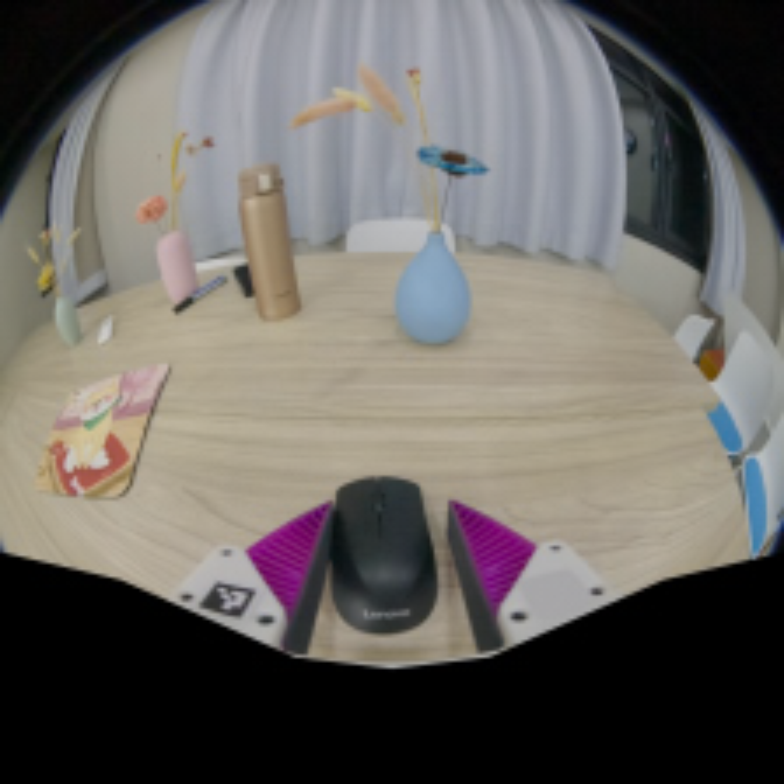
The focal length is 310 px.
Q: Which side edge, left or right, would the brown bottle @ (264, 201) leave the frame through if it took the shortest horizontal path out?
A: left
Q: If a tape measure were stretched from the blue bottle @ (435, 295) to the brown bottle @ (264, 201), which way would it unroll in the image, left or right?
A: left
